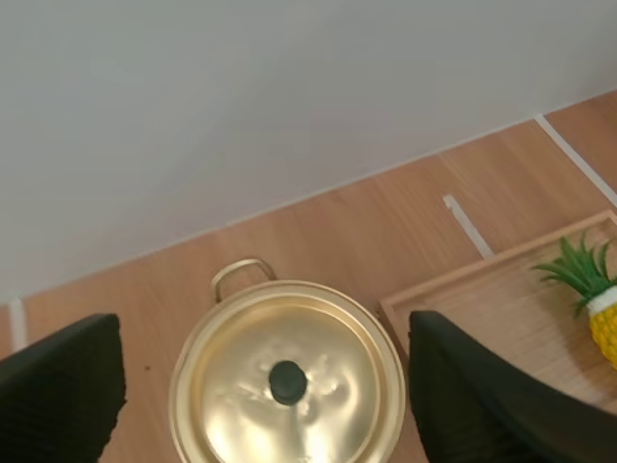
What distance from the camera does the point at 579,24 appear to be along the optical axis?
488 millimetres

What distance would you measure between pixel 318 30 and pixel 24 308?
1.257 feet

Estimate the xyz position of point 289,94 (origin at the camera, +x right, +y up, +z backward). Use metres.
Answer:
(-0.016, 0.113, -0.416)

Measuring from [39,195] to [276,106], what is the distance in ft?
0.66

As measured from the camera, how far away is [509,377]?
8.1cm

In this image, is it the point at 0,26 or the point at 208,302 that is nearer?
the point at 0,26

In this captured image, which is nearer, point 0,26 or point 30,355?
point 30,355

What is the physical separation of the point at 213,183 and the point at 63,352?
387 mm

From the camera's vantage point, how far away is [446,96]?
0.50 metres

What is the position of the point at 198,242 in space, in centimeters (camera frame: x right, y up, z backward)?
(-11.4, -1.1, -53.1)

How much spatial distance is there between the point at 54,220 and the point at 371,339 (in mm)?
282

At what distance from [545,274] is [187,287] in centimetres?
34.8

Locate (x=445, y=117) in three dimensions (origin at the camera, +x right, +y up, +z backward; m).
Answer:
(0.145, 0.121, -0.530)

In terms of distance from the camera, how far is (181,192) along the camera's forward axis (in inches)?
18.38

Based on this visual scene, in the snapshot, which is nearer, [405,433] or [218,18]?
[218,18]

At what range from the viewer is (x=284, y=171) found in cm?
50.2

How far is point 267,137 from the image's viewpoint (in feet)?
1.48

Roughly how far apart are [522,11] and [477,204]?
0.647ft

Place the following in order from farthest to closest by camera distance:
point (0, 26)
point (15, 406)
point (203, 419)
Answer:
point (203, 419) → point (0, 26) → point (15, 406)

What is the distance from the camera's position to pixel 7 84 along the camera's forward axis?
0.31 meters

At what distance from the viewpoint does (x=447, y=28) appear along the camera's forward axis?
420 millimetres

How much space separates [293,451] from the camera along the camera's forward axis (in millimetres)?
355

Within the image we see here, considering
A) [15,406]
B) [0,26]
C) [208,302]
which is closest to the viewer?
[15,406]
